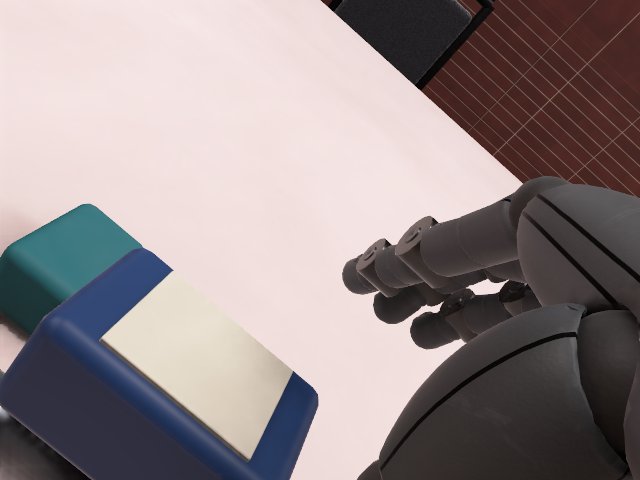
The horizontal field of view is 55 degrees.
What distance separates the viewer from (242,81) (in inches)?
24.68

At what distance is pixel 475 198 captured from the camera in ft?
2.970

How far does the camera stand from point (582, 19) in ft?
12.312

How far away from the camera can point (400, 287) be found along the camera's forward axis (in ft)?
0.544

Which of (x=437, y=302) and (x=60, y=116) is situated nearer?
(x=437, y=302)

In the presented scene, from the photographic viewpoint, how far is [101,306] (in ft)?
0.478

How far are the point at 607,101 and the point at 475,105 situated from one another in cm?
81.3

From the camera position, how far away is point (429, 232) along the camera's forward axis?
145mm

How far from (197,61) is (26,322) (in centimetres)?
39.0

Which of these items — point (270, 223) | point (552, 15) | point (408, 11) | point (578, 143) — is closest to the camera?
point (270, 223)

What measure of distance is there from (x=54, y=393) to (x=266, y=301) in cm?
25.1

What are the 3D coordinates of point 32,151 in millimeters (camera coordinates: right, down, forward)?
(-162, -50, 345)

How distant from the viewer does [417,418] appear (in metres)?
0.085

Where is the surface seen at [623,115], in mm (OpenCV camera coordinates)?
(1932, -793, 3902)

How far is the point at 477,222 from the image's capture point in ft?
0.424

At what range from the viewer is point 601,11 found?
146.15 inches

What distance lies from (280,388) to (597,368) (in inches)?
4.08

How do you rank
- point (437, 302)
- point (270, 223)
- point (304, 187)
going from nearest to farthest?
point (437, 302) → point (270, 223) → point (304, 187)

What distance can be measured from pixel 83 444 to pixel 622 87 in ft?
14.107

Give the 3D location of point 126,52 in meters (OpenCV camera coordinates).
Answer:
(-0.159, -0.154, 0.504)

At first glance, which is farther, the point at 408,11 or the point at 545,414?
the point at 408,11

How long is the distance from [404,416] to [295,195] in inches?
17.33

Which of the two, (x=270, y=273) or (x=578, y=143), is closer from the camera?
(x=270, y=273)
